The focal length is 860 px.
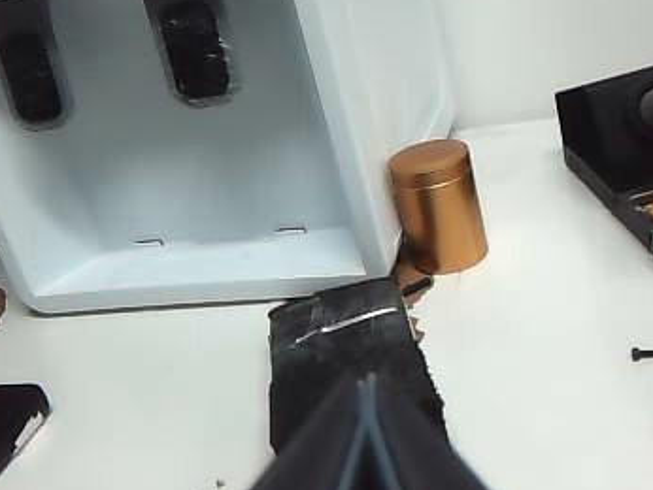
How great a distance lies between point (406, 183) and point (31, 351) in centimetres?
24.8

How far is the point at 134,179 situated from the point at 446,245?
20.3 cm

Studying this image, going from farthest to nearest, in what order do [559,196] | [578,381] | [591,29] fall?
[591,29] > [559,196] > [578,381]

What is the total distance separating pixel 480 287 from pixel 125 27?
0.796ft

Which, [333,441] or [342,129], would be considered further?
[342,129]

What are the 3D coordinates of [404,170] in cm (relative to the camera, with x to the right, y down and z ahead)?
(4.2, -4.0, 45.7)

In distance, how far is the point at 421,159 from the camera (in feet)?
1.516

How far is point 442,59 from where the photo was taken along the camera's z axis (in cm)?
63.0

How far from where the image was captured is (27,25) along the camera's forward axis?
451 mm

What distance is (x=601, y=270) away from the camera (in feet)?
1.456

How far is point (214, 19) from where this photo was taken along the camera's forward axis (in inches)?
16.17

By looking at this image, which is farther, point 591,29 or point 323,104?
point 591,29

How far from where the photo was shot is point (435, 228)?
469 millimetres

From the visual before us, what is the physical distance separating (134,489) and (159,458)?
0.70 inches

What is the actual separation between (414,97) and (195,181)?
14.8 cm

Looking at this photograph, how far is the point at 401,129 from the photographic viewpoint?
506mm

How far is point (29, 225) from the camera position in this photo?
0.540 metres

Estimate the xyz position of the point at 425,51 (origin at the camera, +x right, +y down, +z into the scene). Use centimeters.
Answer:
(6.8, -13.3, 57.8)

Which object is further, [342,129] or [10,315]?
[10,315]

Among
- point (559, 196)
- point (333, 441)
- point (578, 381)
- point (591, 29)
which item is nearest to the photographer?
point (333, 441)

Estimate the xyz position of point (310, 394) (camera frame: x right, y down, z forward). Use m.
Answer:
(-0.007, 0.065, 0.381)

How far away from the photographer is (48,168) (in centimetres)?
53.9

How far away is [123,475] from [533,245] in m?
0.246
